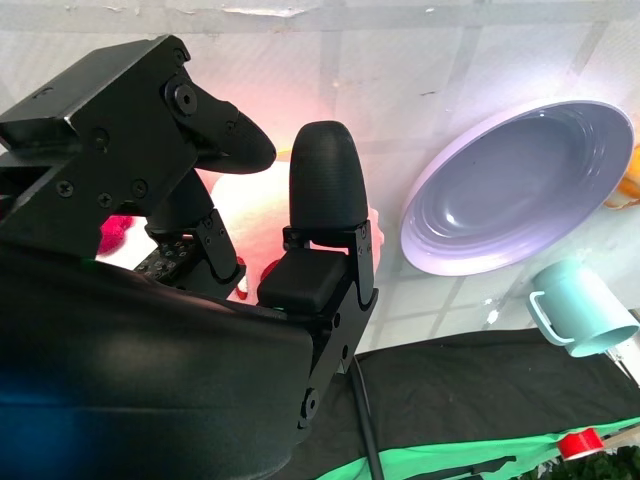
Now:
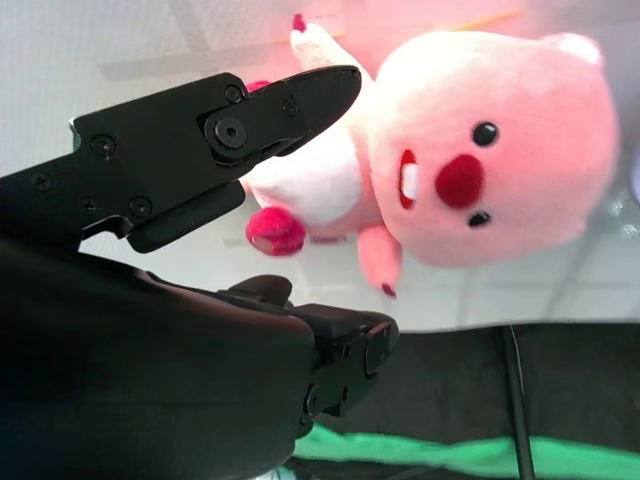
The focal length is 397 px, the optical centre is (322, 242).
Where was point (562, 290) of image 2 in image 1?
[381, 326]
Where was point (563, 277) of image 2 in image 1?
[380, 316]
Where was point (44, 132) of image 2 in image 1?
out of view
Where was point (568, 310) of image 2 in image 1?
[389, 340]
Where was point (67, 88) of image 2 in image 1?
out of view
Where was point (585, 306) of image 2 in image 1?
[400, 335]
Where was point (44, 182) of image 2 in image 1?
on the gripper
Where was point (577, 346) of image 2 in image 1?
[405, 363]
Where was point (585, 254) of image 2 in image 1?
[391, 297]
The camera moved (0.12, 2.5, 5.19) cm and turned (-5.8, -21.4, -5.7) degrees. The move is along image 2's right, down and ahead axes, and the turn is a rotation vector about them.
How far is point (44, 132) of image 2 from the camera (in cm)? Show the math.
In image 1: out of view, so can't triangulate
Depth ≈ 27.2 cm
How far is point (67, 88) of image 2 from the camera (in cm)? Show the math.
In image 1: out of view, so can't triangulate
Depth ≈ 24.3 cm
